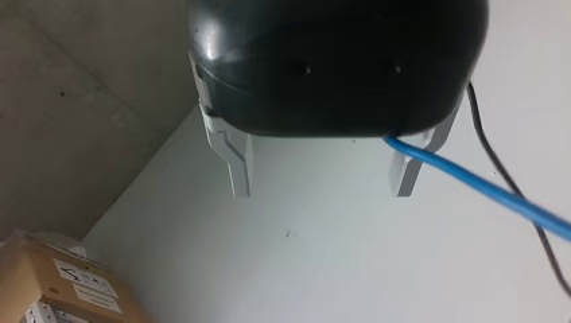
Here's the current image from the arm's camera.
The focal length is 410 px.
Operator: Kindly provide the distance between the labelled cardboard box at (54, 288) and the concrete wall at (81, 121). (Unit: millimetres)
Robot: 1011 mm
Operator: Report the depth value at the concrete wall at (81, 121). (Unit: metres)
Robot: 1.926 m
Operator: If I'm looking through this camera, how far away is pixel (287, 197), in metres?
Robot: 1.402 m
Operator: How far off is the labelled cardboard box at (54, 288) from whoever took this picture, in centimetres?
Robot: 115.1 cm
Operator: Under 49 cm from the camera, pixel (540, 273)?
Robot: no
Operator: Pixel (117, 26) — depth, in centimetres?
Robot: 191.2 cm
